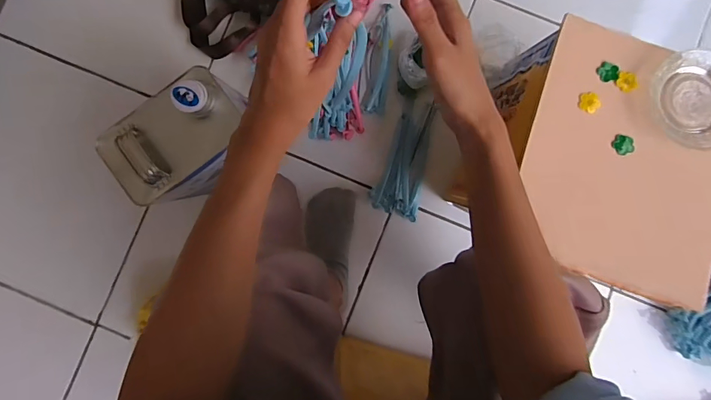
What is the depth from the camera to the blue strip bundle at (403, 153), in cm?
72.6
